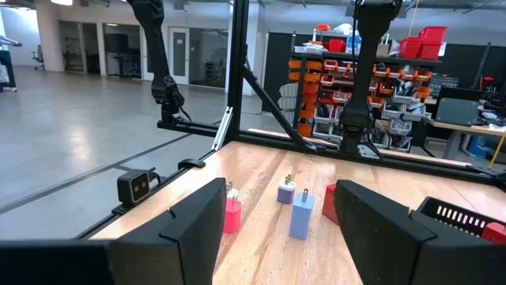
Horizontal centring check: should the red plug block located at (494, 233) move left or right, with the camera held still?
1) right
2) left
=> 2
Quick check: is the end effector to the left of the pale blue block located at (303, 207)?
1) Yes
2) No
=> 1
